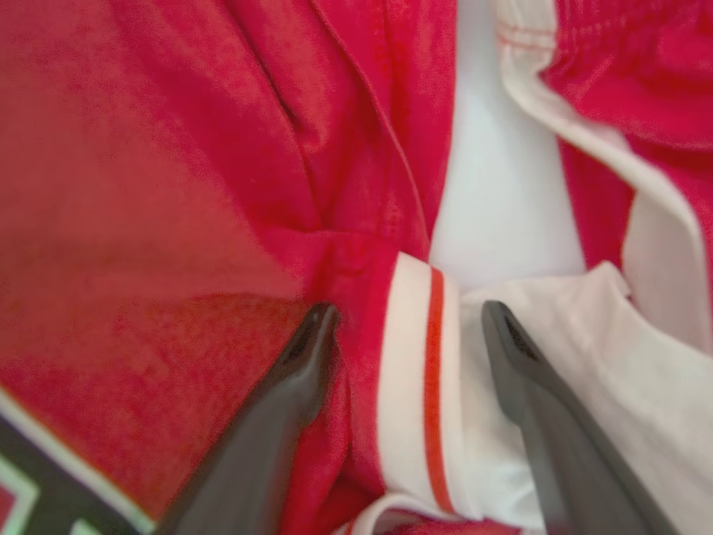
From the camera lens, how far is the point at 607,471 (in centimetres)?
5.4

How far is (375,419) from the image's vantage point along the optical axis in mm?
84

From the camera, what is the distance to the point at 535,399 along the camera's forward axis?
0.227ft

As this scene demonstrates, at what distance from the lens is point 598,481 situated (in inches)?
2.09

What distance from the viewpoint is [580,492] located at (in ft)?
0.175

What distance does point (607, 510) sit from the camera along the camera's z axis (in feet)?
0.161

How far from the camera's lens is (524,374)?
0.074 m

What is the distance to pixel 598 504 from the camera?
5.0cm

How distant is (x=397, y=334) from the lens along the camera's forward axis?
9.0 cm
